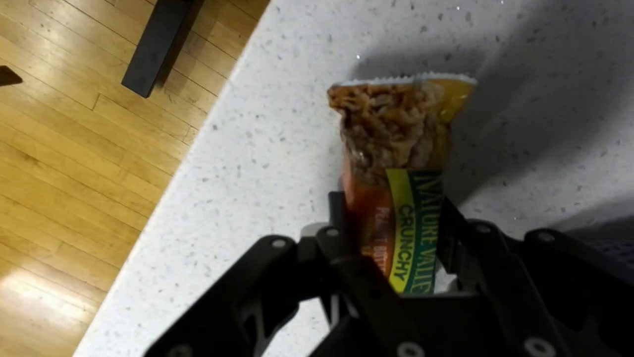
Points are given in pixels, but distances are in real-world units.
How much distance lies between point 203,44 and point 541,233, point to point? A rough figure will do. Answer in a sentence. A straight line from point 203,44 to point 541,233 would be 98 cm long.
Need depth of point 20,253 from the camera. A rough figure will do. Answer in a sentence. The image puts point 20,253 at a depth of 118 cm.
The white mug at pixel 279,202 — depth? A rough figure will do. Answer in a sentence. This photo doesn't show any white mug.
